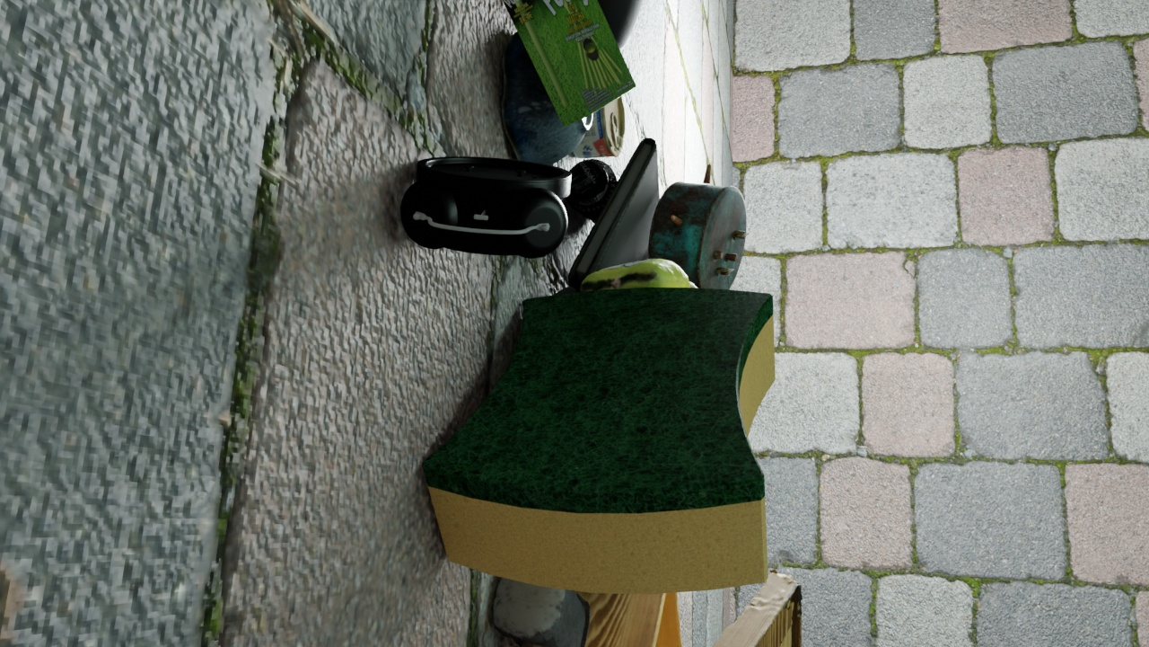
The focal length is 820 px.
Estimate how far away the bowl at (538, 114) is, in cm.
65.7
